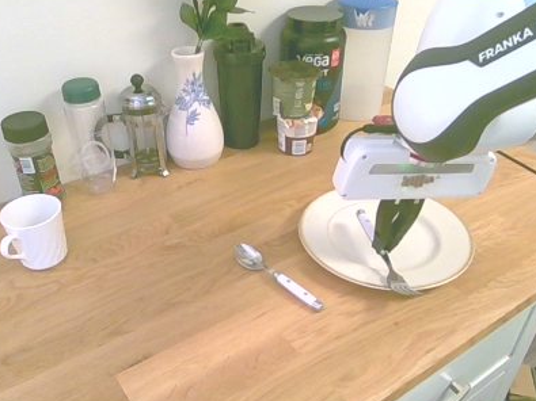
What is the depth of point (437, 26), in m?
0.531
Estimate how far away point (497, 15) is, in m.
0.497
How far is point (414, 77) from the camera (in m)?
0.461
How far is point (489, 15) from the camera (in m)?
0.500
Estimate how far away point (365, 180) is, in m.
0.632
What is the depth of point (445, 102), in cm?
43.6
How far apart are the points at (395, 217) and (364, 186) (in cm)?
8.1
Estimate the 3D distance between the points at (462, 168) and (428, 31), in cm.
18.3
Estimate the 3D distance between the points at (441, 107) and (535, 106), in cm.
8.7
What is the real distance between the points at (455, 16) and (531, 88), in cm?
16.4
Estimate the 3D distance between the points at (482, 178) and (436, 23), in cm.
21.7
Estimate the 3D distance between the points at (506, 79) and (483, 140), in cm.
6.2
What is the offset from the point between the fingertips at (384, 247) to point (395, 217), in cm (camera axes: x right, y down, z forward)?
0.1, -4.1, -4.8
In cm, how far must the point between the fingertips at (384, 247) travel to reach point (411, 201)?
8.9
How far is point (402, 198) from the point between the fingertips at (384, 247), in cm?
9.9
